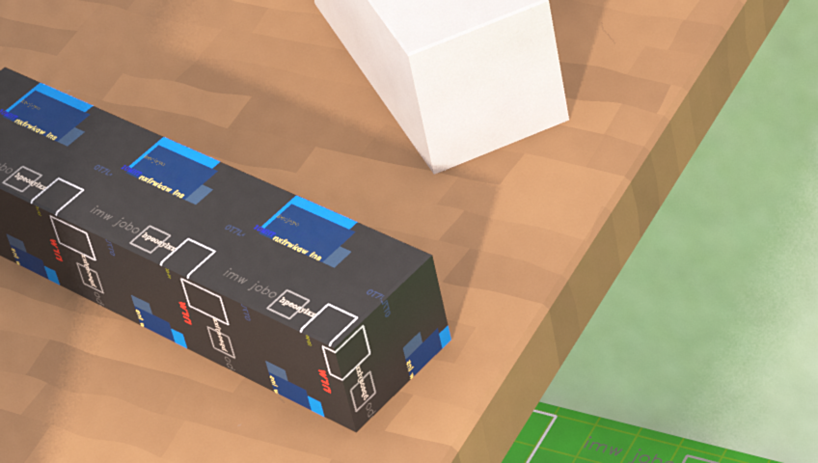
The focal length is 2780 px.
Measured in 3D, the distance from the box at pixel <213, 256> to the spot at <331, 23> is 16.3 cm.
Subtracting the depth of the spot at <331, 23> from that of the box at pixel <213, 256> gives -13.7 cm.
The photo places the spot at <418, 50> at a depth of 89.5 cm.
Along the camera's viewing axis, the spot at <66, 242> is 89.5 cm out.
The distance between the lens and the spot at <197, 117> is 97.4 cm.
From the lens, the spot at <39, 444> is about 86.5 cm away.
